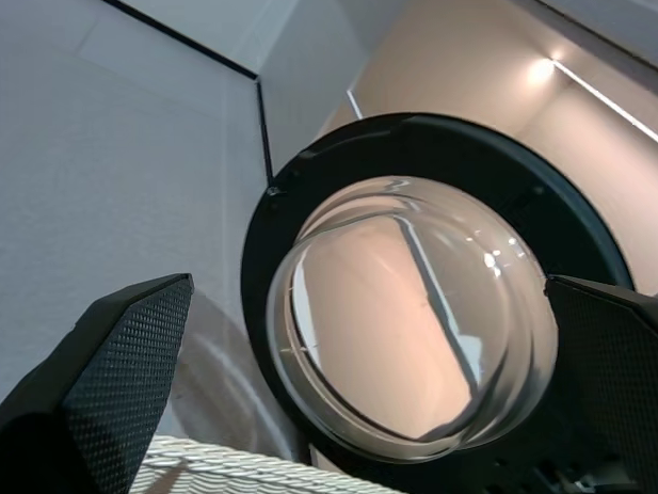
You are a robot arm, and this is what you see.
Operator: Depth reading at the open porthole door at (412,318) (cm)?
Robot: 41.6 cm
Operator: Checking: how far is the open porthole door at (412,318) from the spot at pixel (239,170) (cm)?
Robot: 97.0 cm
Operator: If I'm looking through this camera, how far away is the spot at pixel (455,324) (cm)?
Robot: 39.1 cm
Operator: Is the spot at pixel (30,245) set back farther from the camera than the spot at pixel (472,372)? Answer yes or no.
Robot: Yes
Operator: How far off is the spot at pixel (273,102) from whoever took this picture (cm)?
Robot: 153.3 cm
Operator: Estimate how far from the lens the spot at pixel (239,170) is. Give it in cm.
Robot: 126.7 cm
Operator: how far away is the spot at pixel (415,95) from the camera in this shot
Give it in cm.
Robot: 92.7 cm
